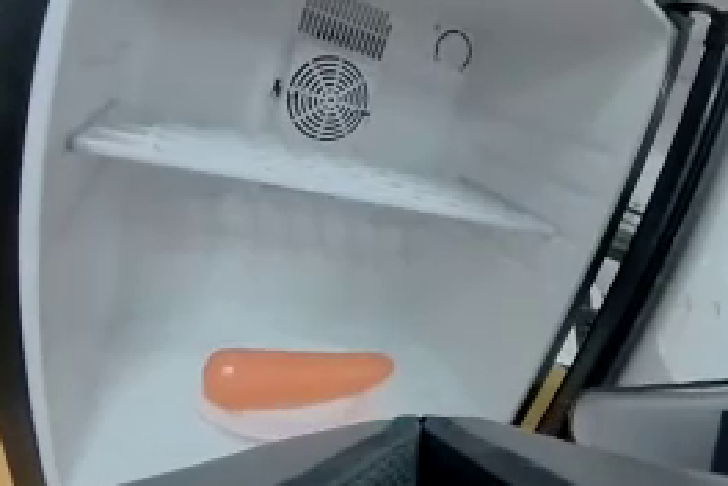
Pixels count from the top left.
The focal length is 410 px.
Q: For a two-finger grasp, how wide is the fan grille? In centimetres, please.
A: 8.0
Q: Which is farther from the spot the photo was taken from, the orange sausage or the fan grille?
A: fan grille
